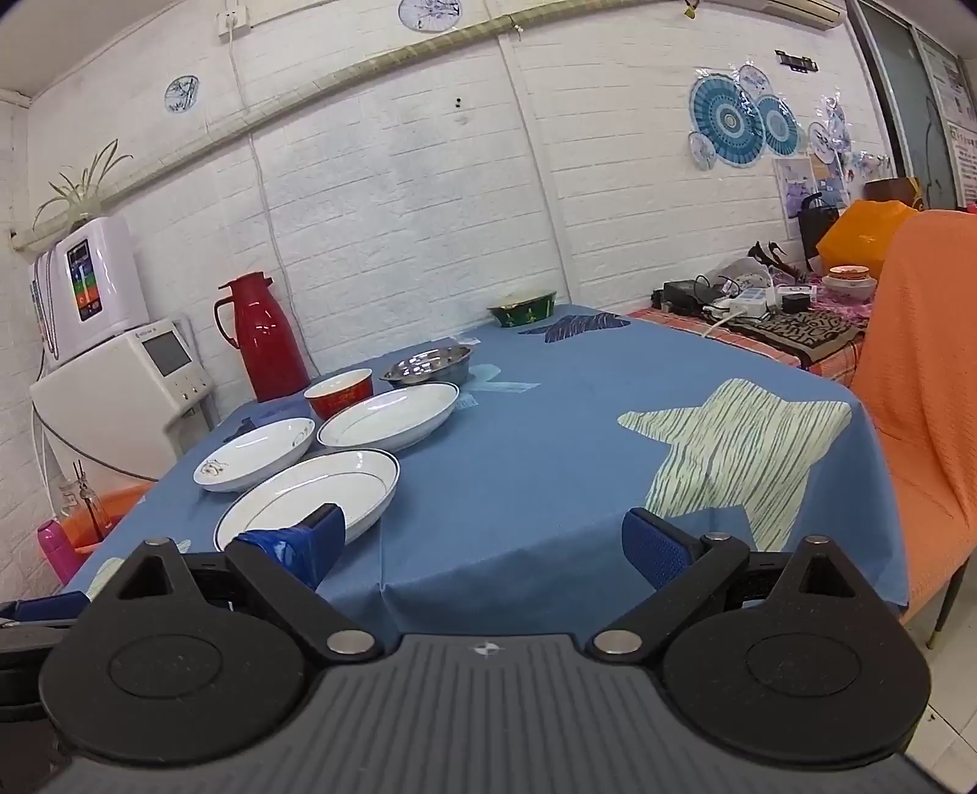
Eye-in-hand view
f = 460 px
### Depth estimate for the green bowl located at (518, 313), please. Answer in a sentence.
Its depth is about 98.2 centimeters.

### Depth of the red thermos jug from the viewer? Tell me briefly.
Depth: 93.9 centimeters.

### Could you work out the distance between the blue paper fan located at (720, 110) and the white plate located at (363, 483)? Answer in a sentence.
I get 144.9 centimeters.

